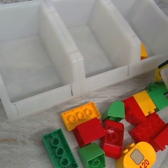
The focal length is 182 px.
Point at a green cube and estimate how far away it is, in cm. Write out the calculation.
Position in the image: (92, 157)
Endpoints: (82, 163), (104, 153)
Size in the image = √((104 - 82)² + (163 - 153)²) = 24 px
True size ≈ 3.7 cm
Depth = focal length × true size / size in the image = 182 × 3.7 / 24 = 28.1 cm
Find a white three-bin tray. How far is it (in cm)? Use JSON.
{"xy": [81, 67], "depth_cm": 28.5}
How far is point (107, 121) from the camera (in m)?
0.306
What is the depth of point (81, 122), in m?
0.308
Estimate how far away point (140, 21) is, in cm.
43.8
